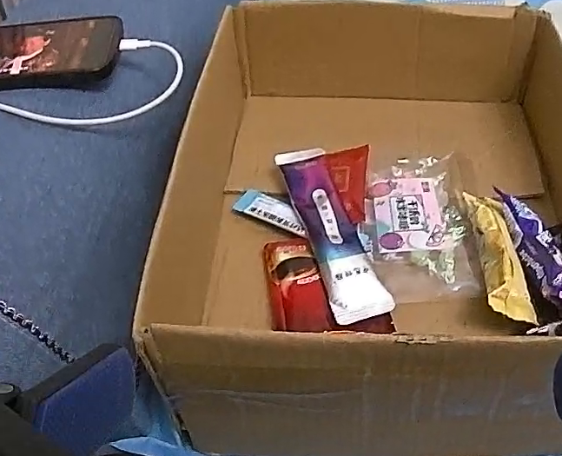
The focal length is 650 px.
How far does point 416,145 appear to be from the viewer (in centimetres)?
54.6

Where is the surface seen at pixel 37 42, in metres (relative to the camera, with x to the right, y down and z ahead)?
(-0.183, -0.133, 0.442)

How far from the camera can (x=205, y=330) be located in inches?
12.30

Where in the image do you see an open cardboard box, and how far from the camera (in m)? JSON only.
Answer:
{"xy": [401, 396], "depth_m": 0.334}

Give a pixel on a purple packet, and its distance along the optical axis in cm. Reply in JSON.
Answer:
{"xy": [545, 266], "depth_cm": 39.6}

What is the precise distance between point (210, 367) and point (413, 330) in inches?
5.98

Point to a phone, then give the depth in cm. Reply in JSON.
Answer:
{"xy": [19, 55], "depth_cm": 43.3}

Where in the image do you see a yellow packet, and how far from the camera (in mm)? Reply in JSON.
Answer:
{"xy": [501, 274], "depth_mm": 400}

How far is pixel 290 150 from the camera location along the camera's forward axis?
1.808 feet

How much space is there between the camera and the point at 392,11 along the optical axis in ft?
1.735

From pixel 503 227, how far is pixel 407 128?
16.4 centimetres

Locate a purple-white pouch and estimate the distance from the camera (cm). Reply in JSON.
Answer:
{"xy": [332, 240], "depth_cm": 45.1}

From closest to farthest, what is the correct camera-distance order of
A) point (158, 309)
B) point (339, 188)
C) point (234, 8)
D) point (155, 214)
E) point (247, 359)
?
point (247, 359), point (158, 309), point (155, 214), point (339, 188), point (234, 8)

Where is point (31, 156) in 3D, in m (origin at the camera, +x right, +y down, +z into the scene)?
(-0.158, -0.043, 0.385)

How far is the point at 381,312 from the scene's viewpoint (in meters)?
0.414

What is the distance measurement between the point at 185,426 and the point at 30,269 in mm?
130

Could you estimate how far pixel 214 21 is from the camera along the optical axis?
56.9 centimetres

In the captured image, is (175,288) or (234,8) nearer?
(175,288)

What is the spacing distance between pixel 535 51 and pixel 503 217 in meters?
0.184

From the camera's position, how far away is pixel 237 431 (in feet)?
1.225

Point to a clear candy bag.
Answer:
(419,222)

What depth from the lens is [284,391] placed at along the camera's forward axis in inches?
13.34

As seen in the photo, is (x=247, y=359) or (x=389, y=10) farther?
(x=389, y=10)
